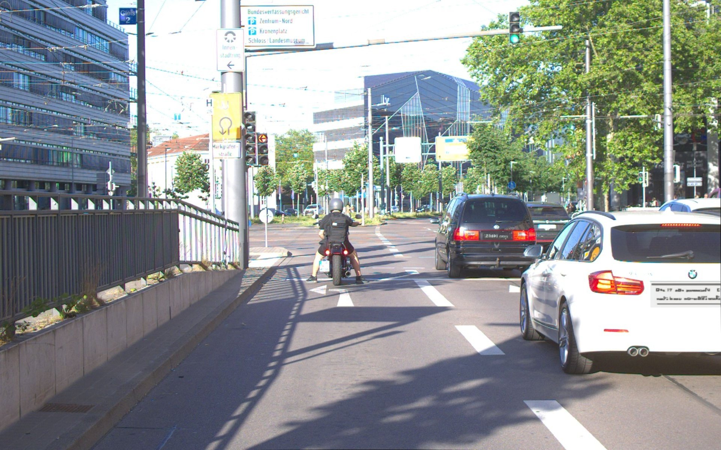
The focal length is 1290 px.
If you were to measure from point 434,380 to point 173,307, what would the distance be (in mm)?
4291

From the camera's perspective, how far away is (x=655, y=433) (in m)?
8.76

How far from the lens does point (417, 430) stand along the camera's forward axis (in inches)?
344

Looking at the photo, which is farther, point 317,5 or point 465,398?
point 317,5

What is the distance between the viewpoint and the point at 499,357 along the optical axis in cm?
1291

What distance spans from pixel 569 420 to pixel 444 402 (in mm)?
1180

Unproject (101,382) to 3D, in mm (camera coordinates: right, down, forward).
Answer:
(-2019, 1268, 10103)

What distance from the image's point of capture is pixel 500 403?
33.1ft

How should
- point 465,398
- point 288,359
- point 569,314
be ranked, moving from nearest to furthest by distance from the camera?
point 465,398 → point 569,314 → point 288,359

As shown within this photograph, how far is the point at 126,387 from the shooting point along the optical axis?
9874mm

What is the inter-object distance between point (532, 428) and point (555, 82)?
72.4m

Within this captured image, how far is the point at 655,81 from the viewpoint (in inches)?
3126

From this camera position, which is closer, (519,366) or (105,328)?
(105,328)

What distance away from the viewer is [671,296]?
34.6ft

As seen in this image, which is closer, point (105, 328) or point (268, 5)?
point (105, 328)

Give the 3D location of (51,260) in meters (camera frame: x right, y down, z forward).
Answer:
(-2.23, 0.29, 9.37)

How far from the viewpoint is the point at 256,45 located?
27.2m

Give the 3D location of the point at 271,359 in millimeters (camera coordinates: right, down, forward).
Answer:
(-874, 1391, 12953)

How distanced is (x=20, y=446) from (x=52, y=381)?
4.16 feet

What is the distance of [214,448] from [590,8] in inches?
2872

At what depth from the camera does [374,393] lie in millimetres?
10489

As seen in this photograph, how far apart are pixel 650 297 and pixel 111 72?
3067 cm

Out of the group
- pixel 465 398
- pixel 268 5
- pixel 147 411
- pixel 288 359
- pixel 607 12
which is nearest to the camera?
pixel 147 411
